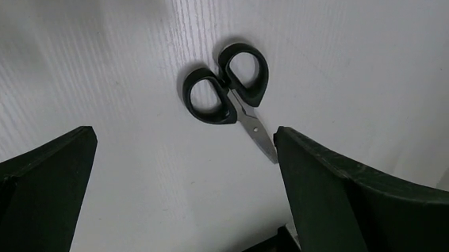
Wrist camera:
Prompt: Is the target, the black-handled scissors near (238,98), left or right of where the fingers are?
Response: right

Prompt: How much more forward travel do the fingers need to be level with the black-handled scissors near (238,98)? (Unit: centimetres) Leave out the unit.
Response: 6.6

